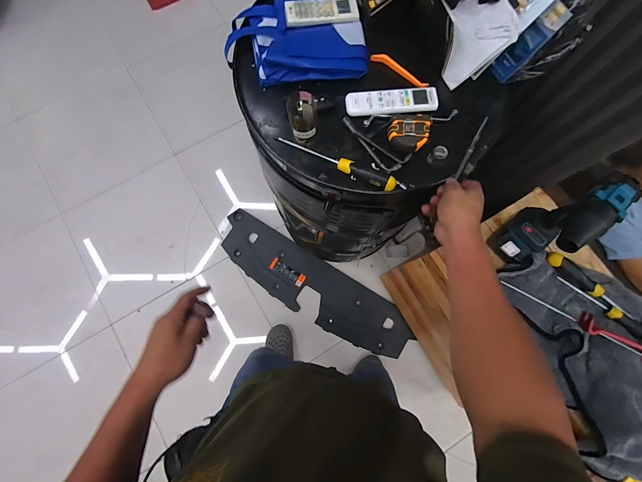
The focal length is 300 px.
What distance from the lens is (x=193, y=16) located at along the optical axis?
5.949 feet

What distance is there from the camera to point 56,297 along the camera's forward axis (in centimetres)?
166.3

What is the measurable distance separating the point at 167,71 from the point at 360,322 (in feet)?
5.953

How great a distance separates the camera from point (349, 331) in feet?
4.487

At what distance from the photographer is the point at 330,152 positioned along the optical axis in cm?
59.2

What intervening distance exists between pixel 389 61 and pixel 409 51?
1.84 inches

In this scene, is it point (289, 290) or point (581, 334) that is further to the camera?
point (289, 290)

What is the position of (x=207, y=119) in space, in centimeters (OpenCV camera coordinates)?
(-72.4, -77.9, 191.4)

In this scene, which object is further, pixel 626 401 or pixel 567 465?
pixel 626 401

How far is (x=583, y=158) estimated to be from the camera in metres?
0.664

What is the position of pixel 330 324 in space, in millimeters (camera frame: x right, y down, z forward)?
(42, 381, 1373)

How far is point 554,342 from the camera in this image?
0.626 metres

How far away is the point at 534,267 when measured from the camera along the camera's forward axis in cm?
62.6

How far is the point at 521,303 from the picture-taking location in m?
0.650

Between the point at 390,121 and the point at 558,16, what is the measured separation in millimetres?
328

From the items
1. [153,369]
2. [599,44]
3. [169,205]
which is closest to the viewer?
[153,369]

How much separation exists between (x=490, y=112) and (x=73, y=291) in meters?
2.149

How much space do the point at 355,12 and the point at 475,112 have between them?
34.3 cm

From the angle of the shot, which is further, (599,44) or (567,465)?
(599,44)

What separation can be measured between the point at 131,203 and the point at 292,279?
912 millimetres

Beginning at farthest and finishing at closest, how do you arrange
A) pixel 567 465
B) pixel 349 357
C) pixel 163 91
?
pixel 163 91, pixel 349 357, pixel 567 465

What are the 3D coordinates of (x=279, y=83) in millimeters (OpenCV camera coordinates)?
(-85, -322, 614)

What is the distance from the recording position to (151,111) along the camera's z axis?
176.9 cm
